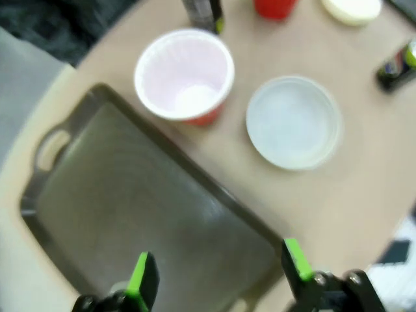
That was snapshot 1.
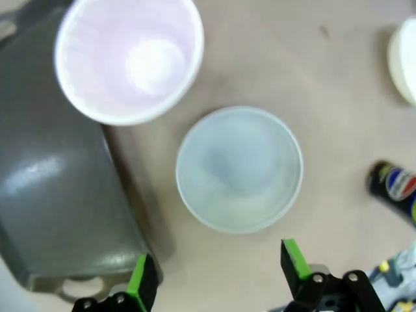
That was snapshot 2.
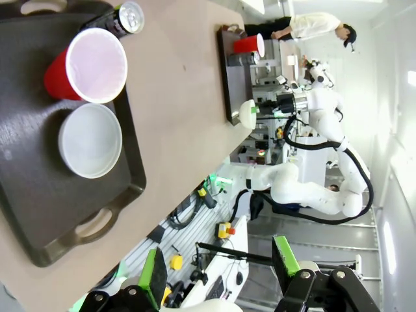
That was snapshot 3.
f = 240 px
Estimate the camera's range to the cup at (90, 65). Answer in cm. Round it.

30 cm, roughly.

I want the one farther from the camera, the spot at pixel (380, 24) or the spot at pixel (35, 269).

The spot at pixel (380, 24) is the more distant one.

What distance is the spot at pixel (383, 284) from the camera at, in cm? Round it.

Maybe 252 cm.

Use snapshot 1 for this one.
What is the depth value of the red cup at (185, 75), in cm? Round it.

Roughly 31 cm from the viewpoint.

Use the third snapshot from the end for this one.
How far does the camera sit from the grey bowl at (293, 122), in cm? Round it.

The depth is 32 cm.

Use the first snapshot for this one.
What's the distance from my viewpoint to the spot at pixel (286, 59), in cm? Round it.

I'd estimate 33 cm.

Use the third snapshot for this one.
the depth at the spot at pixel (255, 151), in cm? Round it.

The depth is 299 cm.

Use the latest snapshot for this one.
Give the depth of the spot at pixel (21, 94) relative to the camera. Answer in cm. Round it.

26 cm.

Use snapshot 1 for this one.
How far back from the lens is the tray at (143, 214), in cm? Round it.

It's 31 cm away.

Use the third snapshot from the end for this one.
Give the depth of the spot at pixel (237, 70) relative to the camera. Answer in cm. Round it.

The spot at pixel (237, 70) sits about 33 cm away.

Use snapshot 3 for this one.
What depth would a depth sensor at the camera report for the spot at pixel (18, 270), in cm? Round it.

About 27 cm from the camera.

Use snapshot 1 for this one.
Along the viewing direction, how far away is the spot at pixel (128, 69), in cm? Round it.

I'd estimate 33 cm.

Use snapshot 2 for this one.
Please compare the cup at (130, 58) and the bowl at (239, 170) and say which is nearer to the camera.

The cup is closer to the camera.

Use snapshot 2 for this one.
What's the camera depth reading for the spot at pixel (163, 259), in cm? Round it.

It's roughly 29 cm from the lens.

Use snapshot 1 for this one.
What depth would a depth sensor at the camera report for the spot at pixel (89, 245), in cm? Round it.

31 cm, roughly.

